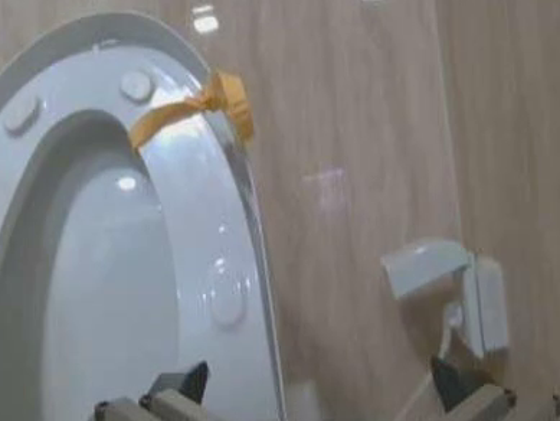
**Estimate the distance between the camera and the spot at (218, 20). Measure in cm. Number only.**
80.7

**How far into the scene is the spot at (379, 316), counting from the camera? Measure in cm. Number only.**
73.5

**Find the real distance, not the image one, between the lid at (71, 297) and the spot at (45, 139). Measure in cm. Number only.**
13.1

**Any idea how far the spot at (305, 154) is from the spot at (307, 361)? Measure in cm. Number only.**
25.1

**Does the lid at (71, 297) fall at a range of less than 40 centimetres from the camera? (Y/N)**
N.

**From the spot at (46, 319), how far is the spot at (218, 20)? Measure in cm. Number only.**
46.2

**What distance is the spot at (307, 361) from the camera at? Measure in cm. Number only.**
74.1

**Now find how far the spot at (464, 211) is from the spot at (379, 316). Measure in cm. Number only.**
18.7

